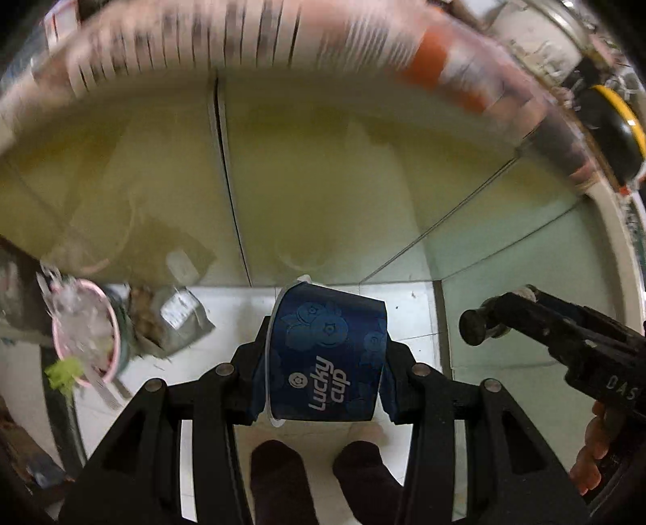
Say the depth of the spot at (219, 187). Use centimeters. 25.8 cm
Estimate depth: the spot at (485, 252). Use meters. 0.585 m
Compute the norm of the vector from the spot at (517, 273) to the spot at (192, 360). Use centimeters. 99.1 cm
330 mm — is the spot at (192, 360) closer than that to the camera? no
